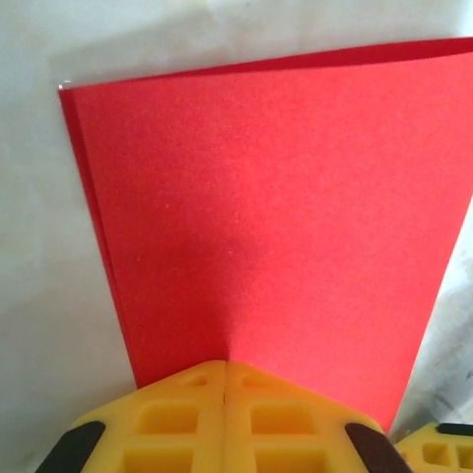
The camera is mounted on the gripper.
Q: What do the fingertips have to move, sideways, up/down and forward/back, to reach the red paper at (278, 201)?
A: 1.1 cm right, then 4.4 cm up, then 0.7 cm forward
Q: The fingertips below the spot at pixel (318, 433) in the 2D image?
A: no
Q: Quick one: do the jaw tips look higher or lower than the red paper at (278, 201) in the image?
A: lower
